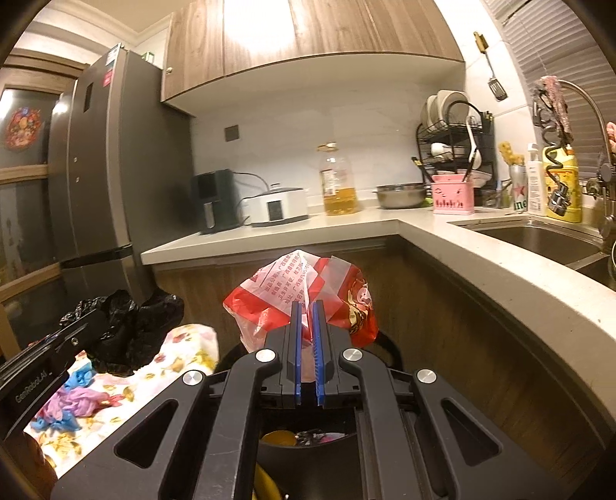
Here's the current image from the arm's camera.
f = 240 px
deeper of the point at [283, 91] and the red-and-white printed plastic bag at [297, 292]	The point at [283, 91].
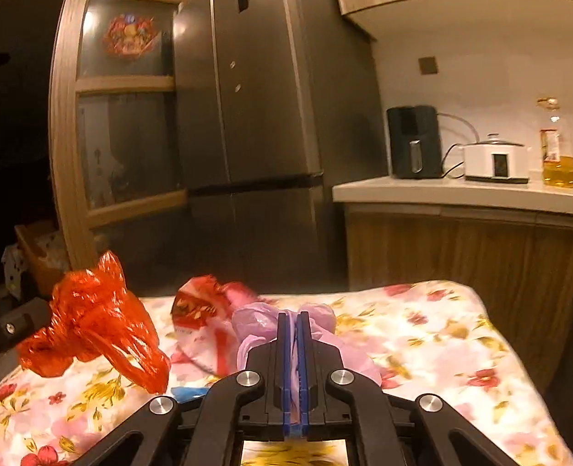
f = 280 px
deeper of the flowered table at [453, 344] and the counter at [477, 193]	The counter.
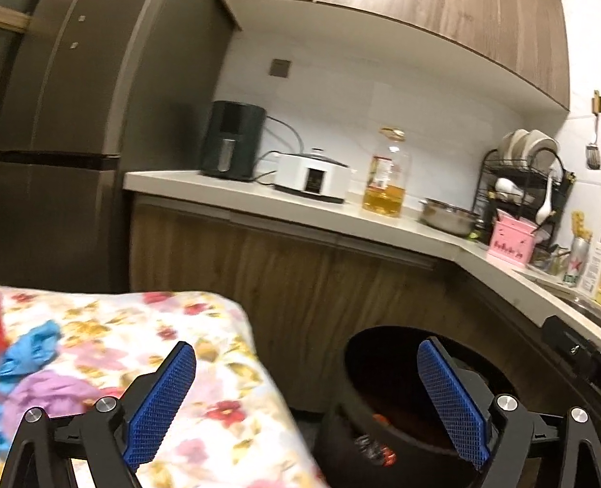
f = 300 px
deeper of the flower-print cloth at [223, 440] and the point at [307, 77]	The point at [307, 77].
